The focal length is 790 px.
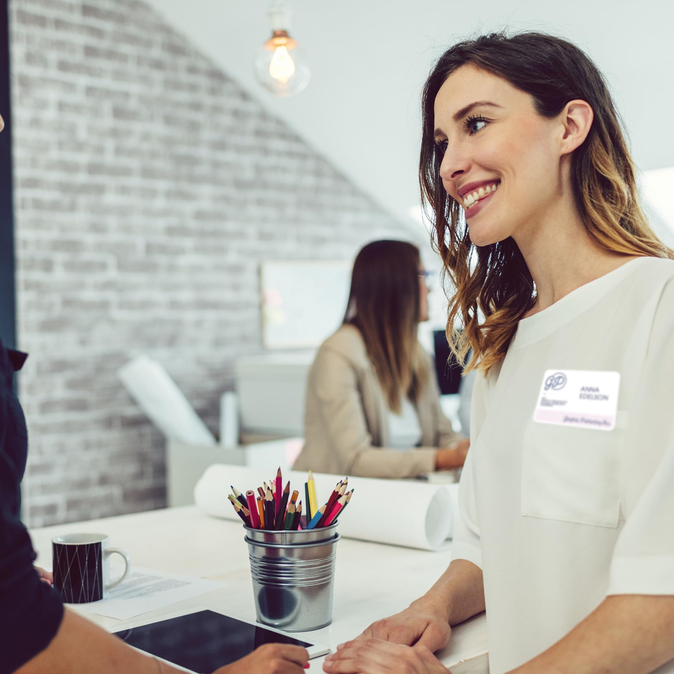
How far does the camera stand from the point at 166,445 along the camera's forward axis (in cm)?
429

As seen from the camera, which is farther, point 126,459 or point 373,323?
point 126,459

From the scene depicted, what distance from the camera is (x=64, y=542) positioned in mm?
1184

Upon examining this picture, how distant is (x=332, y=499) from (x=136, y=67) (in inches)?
149

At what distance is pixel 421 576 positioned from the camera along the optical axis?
1.35m

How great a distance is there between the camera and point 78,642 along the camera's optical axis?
725 mm

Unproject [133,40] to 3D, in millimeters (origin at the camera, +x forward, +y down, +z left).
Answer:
(4271, -1602, 1100)

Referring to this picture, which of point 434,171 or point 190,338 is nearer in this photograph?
point 434,171

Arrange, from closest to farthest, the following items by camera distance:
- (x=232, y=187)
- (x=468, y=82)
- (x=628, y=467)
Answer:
1. (x=628, y=467)
2. (x=468, y=82)
3. (x=232, y=187)

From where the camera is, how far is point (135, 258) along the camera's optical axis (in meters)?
4.21

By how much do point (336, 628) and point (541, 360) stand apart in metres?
0.47

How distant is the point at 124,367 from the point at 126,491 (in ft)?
2.28

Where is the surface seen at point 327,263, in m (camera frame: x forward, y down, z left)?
(5.02, -0.47, 0.06)

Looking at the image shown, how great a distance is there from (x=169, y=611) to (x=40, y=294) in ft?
9.98

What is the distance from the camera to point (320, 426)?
2.58 m

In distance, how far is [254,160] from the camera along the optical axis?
4740mm

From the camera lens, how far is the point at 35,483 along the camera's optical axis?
151 inches

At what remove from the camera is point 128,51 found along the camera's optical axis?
167 inches

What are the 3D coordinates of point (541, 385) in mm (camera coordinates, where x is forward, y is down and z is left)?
(1017, 62, -264)

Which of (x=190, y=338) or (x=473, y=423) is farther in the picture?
(x=190, y=338)

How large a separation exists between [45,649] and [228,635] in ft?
1.19

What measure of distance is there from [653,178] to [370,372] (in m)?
2.34

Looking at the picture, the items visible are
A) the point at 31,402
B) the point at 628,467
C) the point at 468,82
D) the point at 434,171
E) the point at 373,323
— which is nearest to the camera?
the point at 628,467
